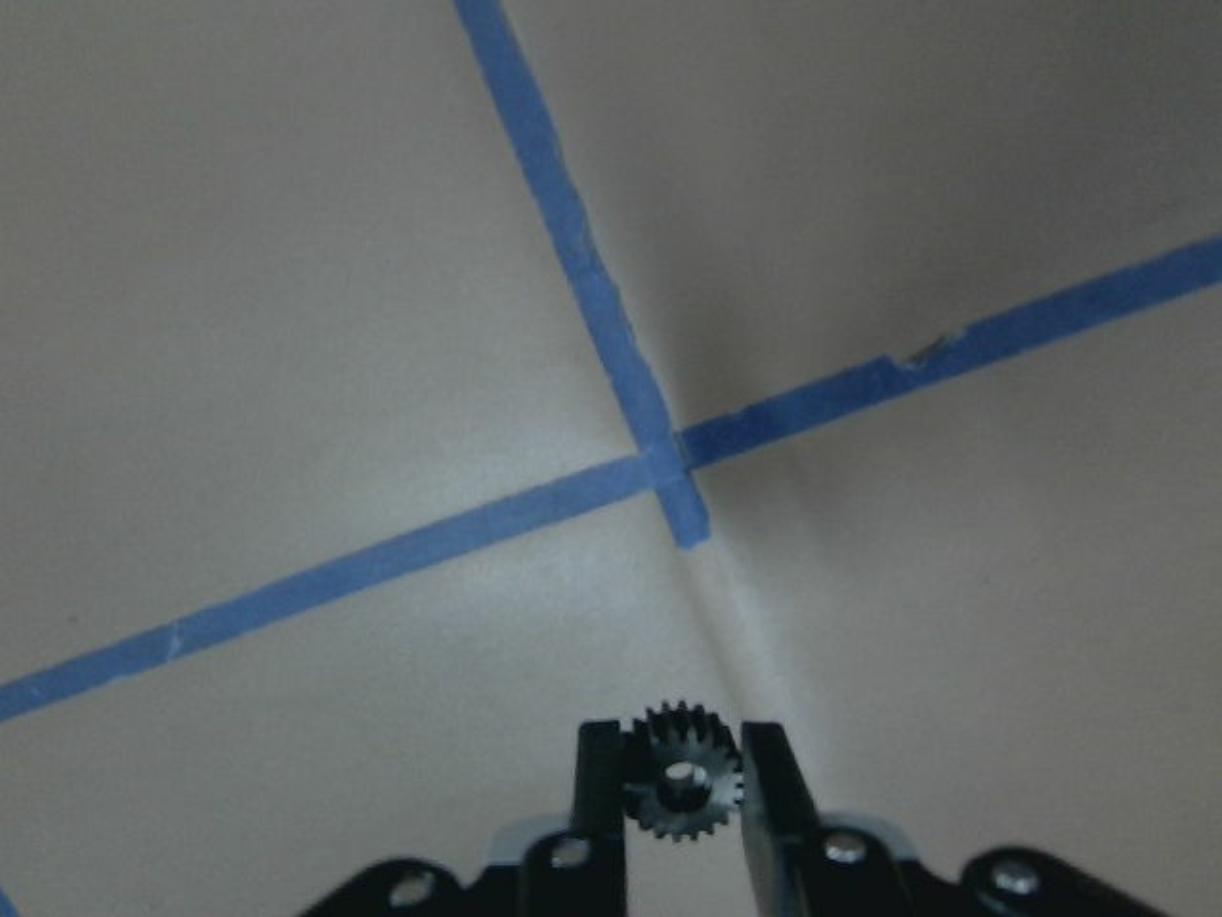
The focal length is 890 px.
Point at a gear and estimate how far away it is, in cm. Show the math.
Location: (684, 765)
Opposite edges: (683, 702), (683, 835)
Size in the image = 835 − 702 = 133 px
Real size ≈ 2.2 cm
Distance from the camera = focal length × real size ÷ size in the image = 890 × 2.2 ÷ 133 = 14.7 cm
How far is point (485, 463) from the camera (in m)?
0.209
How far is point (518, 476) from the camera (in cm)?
20.9
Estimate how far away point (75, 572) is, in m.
0.230
